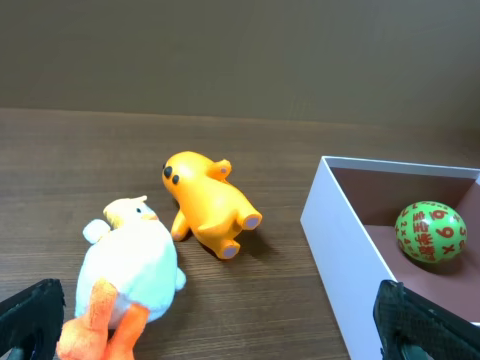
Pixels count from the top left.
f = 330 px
If I wanted my jaws lined up with the green ball, how far would I slide sideways? No need to be exact. -> 21 cm right.
Is the gripper's aim off the orange toy at x=216, y=213 by no more than 5 cm? -> No.
How far ahead, along the approach direction, is the green ball from the gripper fingers? No need to be exact. -> 20 cm.
What's the camera's distance to the orange toy at x=216, y=213? No need to be exact. -> 31 cm.
